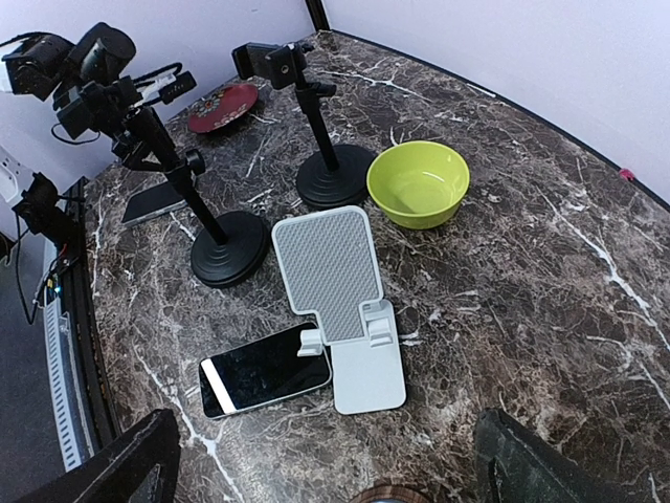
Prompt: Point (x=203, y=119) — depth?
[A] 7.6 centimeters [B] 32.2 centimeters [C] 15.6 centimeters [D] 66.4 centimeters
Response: D

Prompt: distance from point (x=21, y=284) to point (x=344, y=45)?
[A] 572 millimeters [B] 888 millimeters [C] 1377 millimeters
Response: B

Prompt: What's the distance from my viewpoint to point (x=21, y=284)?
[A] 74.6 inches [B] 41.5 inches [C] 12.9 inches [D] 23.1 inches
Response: D

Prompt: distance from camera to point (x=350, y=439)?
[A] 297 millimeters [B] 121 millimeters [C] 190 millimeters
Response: A

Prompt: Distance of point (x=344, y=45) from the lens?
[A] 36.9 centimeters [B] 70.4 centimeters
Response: B

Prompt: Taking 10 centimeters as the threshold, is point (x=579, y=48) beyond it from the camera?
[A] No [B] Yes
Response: B

